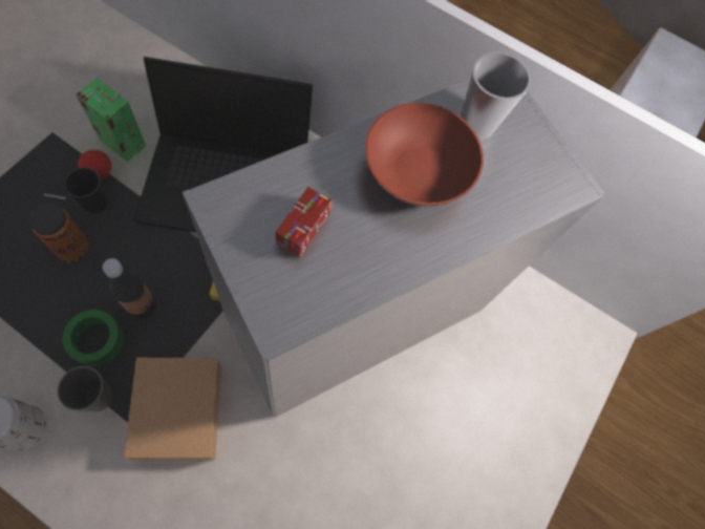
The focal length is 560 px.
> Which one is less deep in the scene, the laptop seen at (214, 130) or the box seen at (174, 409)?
Should be the box.
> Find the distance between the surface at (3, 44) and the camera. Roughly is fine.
56 inches or so.
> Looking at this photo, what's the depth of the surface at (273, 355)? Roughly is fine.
It's roughly 26 inches from the lens.
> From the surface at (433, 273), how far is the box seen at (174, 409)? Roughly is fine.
About 24 inches apart.
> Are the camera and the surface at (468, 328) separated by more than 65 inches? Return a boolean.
false
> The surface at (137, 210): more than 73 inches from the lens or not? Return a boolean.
false
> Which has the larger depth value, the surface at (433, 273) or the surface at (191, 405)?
I think the surface at (191, 405).
